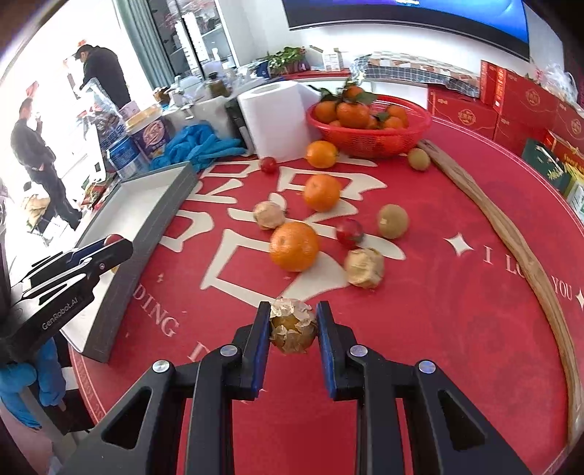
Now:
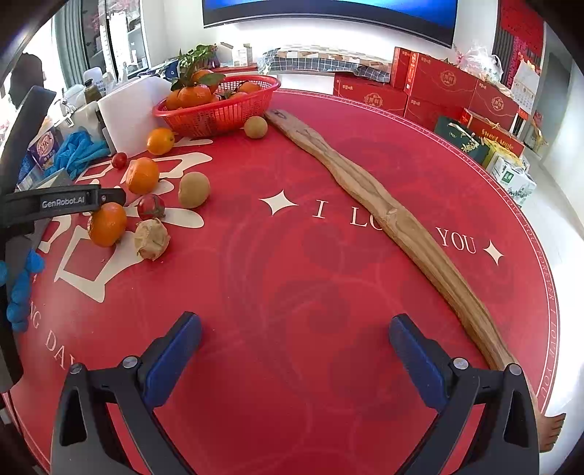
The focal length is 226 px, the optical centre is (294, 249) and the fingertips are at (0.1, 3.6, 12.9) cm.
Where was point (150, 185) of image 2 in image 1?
[331, 203]
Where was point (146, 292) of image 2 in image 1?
[357, 318]
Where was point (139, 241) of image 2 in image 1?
[361, 271]
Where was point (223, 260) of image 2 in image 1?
[429, 294]
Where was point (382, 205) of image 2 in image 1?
[525, 255]
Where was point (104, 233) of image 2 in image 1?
[306, 254]
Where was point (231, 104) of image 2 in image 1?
[400, 134]
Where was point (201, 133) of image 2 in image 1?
[363, 154]
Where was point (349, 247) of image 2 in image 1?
[507, 290]
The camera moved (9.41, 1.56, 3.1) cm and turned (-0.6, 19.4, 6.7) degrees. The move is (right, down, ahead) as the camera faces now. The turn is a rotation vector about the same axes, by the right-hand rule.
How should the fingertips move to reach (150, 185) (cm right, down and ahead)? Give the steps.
In image 1: (331, 203)
Lens distortion: too large to triangulate
Estimated depth ≈ 17.1 cm
Right of the camera ≈ -13.2 cm
Down from the camera ≈ -5.9 cm
From the fingertips = (right, down, depth) - fingertips = (-13.2, -5.9, 17.1) - (0.1, 3.6, 12.9) = (-13.3, -9.5, 4.2) cm
Would the fingertips close on that exact spot? no
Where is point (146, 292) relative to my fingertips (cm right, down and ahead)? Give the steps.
In image 1: (357, 318)
Lens distortion: too large to triangulate
Estimated depth ≈ 12.2 cm
Right of the camera ≈ -9.6 cm
Down from the camera ≈ 2.8 cm
From the fingertips = (right, down, depth) - fingertips = (-9.6, 2.8, 12.2) - (0.1, 3.6, 12.9) = (-9.7, -0.8, -0.7) cm
Would the fingertips close on that exact spot? no
